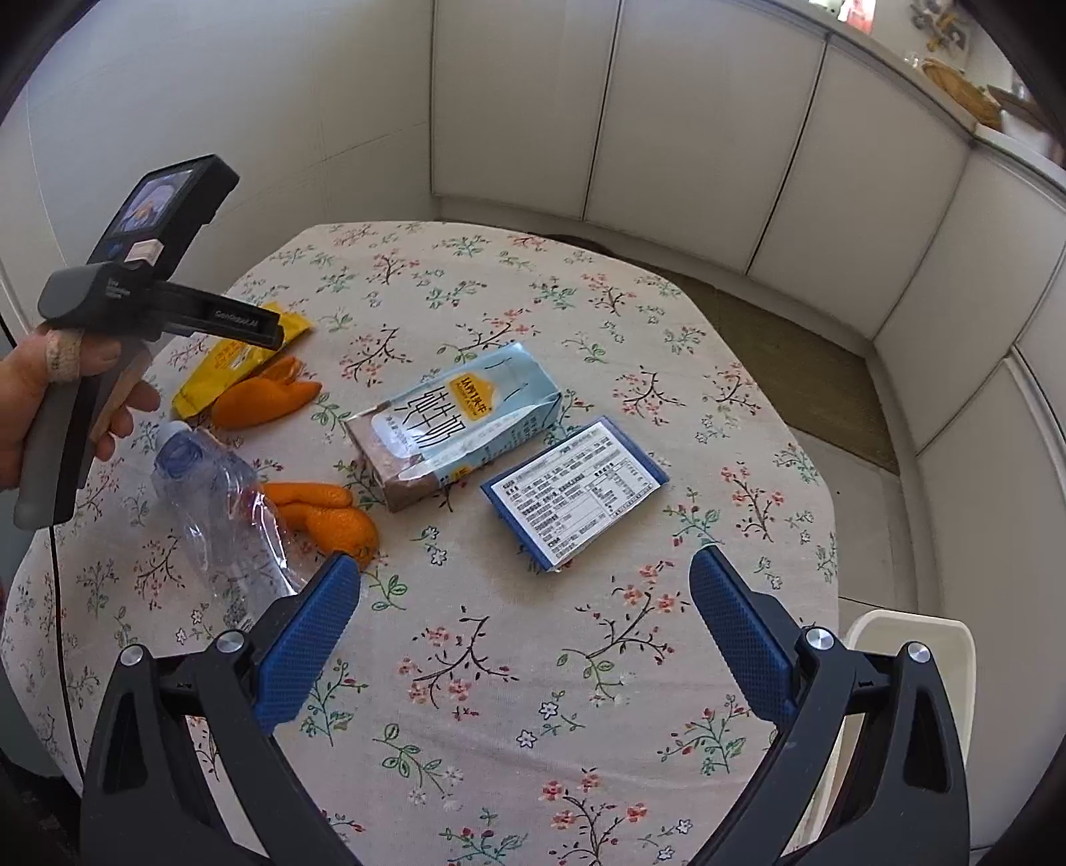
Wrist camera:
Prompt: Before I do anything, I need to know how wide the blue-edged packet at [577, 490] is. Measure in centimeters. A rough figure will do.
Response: Close to 5 centimeters.

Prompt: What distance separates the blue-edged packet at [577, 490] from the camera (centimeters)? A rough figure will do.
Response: Maybe 21 centimeters.

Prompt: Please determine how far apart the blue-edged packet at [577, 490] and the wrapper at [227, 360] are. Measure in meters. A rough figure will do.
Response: ~0.28 meters

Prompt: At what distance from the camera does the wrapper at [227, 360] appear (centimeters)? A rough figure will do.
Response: That's 26 centimeters.

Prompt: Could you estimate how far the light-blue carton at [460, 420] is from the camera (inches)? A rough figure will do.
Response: Approximately 9 inches.

